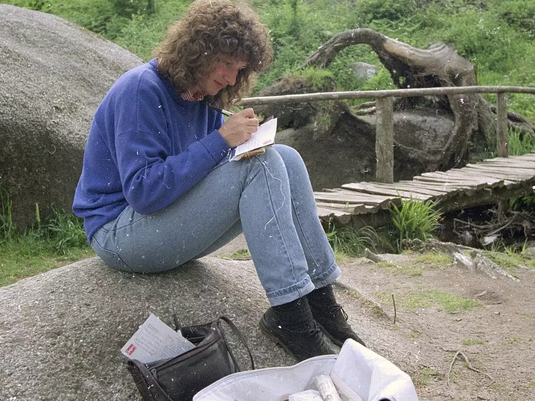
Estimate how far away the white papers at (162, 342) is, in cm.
245.9
